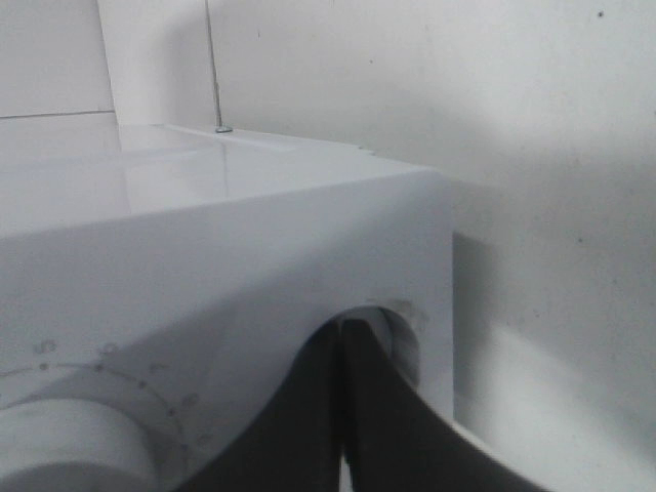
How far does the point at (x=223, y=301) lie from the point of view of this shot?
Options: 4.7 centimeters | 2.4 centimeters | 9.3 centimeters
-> 9.3 centimeters
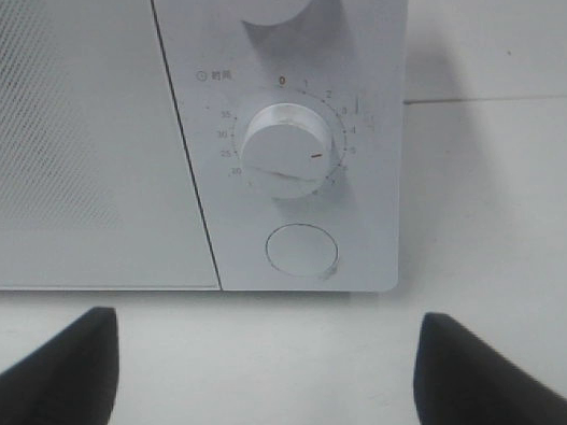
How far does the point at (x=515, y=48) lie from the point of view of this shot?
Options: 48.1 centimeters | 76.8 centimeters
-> 48.1 centimeters
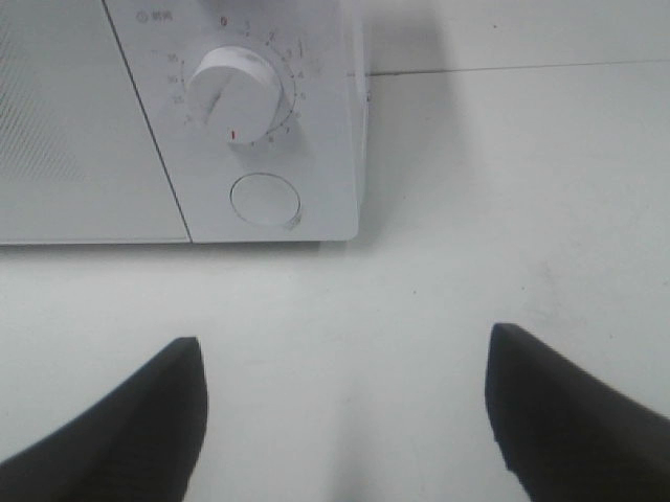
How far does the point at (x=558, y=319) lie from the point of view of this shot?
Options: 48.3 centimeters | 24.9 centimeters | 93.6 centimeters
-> 24.9 centimeters
